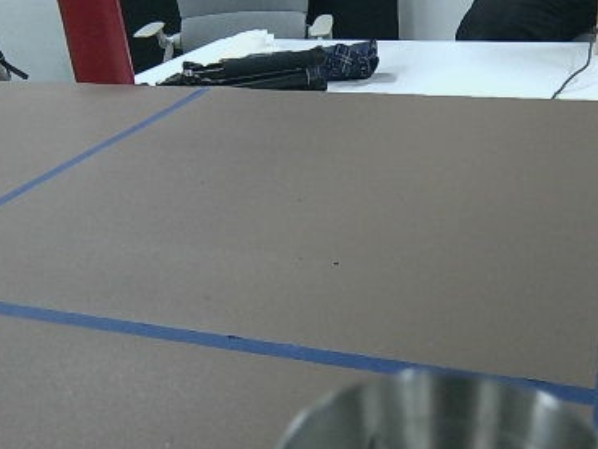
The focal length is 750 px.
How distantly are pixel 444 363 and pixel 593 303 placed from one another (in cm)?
8.5

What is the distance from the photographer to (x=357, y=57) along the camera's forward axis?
1.123 metres

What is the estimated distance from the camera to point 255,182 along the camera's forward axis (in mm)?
525

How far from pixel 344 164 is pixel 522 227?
0.519 feet

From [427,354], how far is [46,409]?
0.527 ft

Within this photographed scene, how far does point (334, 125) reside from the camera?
2.045ft

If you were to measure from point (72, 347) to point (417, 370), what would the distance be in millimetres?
161

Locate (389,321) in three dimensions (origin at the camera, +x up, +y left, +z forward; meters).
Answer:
(-0.046, -0.042, 0.350)

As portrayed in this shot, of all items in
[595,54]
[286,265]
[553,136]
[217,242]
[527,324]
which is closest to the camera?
[527,324]

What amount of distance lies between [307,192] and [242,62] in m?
0.598

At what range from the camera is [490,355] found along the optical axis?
318 mm

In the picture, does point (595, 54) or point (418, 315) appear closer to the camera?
point (418, 315)

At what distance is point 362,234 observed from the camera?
1.430 feet

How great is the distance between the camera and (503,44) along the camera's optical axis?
1.272 meters

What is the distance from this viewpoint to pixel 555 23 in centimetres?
137.3

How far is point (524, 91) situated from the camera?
3.330ft

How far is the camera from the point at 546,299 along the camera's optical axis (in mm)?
354

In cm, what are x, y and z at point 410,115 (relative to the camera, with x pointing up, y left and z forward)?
(9.1, -9.4, 62.8)

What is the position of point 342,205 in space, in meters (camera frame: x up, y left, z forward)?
(0.012, -0.028, 0.477)

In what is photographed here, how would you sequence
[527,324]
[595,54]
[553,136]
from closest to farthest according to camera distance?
1. [527,324]
2. [553,136]
3. [595,54]

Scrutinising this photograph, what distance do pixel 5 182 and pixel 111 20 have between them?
32.7cm

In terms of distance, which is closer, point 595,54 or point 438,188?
point 438,188

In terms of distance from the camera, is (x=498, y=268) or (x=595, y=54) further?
(x=595, y=54)
